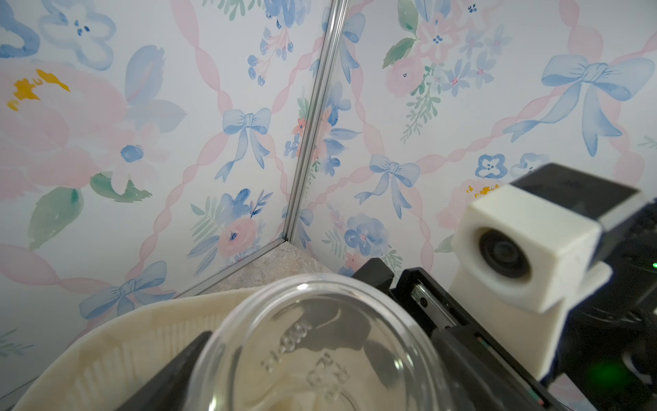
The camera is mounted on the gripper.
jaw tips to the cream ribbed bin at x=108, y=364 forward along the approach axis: 5 centimeters
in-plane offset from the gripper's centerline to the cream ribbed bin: 17 centimeters to the left; 9 centimeters down
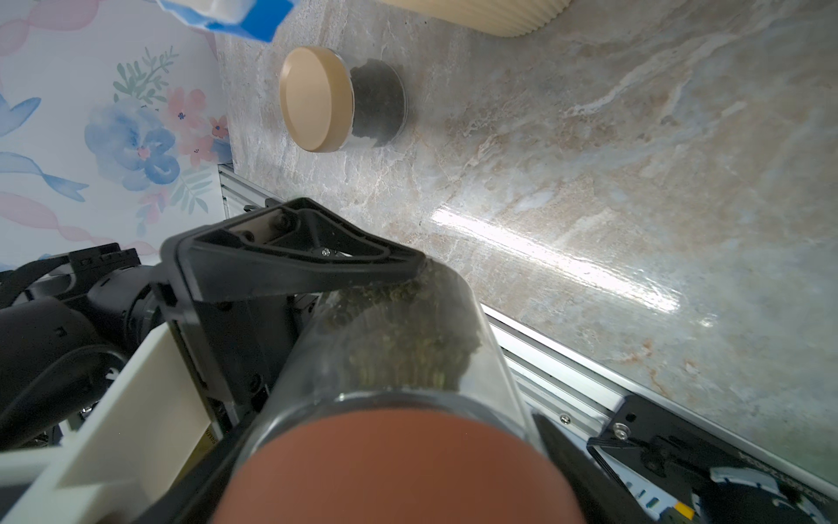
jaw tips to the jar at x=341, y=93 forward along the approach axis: 22 centimeters
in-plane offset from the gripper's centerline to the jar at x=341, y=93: 5 centimeters to the left; 10 centimeters up
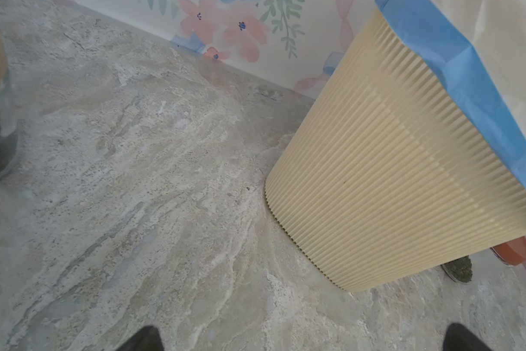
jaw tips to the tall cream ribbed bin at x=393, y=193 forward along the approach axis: 15 centimeters
